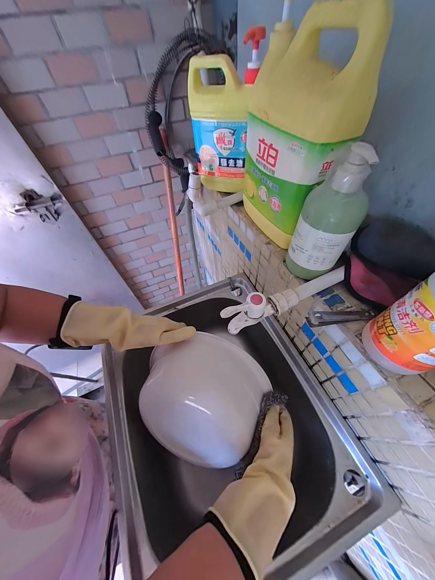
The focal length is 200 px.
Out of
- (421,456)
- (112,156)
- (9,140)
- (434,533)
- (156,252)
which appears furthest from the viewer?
(156,252)

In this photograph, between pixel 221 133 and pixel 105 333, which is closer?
pixel 105 333

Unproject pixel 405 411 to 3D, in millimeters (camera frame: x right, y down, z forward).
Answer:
(220, 143, 230)

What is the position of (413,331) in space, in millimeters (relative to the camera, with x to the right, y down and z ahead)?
(190, 40, 190)

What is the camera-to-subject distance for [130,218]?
751 millimetres

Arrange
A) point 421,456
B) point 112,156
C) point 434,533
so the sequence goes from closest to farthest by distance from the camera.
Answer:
1. point 421,456
2. point 434,533
3. point 112,156

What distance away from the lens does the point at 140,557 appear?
277mm

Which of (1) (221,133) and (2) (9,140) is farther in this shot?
(2) (9,140)

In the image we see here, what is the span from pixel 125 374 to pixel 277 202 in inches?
22.34

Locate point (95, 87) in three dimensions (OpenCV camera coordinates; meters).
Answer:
(-0.297, -0.491, 0.476)

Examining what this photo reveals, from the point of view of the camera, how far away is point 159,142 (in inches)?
22.29

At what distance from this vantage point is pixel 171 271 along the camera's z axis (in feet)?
3.38

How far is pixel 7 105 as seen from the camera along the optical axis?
0.46m

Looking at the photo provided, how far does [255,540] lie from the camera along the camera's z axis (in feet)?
0.78

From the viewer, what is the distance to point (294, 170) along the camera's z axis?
0.27 m

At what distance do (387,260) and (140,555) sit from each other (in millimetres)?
543

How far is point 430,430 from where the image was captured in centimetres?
21.2

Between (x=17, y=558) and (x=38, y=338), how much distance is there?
0.27 meters

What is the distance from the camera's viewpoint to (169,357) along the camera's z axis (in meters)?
0.39

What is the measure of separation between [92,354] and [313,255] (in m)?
1.44

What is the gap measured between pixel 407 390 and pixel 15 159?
88.4 centimetres

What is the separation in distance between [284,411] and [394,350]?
0.25m

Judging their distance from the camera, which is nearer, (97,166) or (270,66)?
(270,66)
